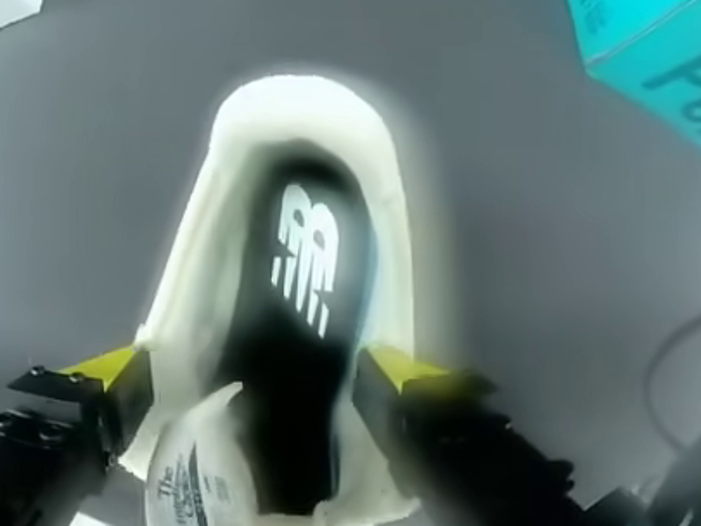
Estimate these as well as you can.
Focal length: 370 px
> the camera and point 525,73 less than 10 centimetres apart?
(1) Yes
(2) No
2
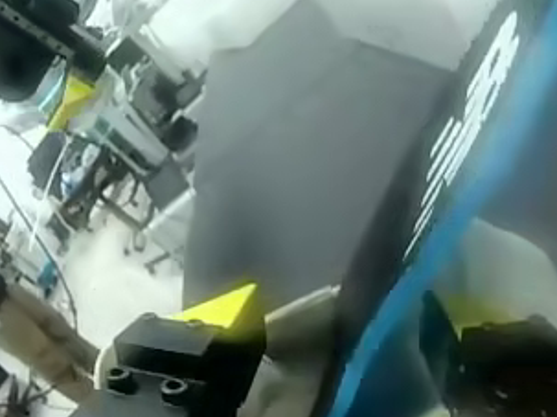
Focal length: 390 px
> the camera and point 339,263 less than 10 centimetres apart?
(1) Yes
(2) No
2
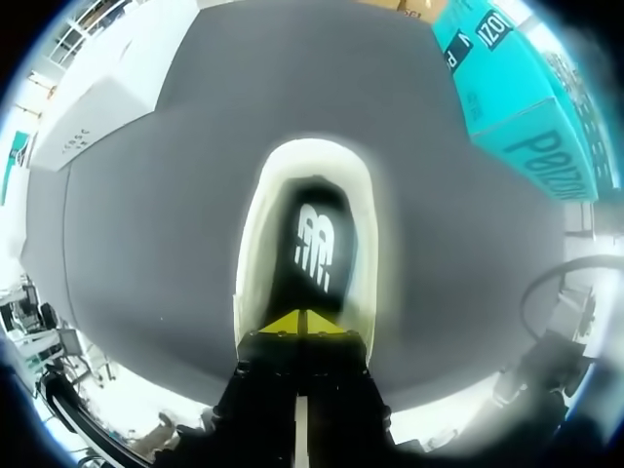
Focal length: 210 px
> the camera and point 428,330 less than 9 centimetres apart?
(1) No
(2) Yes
1
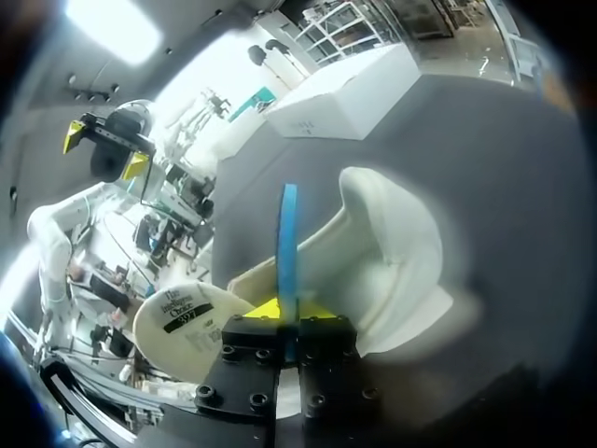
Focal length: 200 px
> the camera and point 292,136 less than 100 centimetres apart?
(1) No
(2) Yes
2
